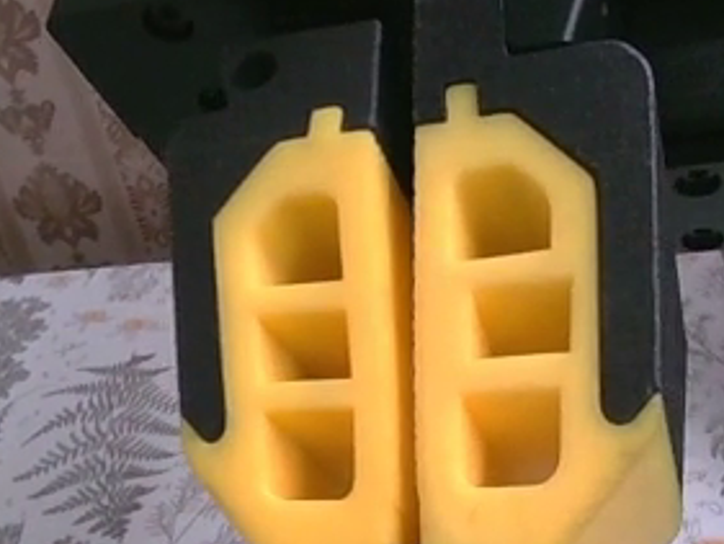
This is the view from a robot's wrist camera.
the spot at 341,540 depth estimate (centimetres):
11
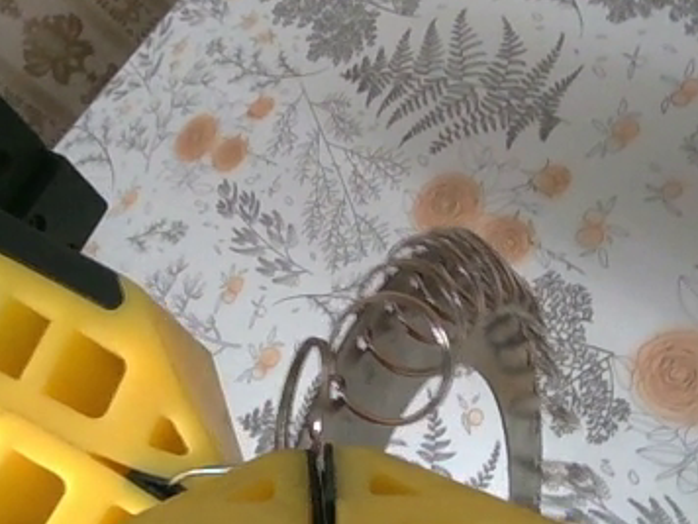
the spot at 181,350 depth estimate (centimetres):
12
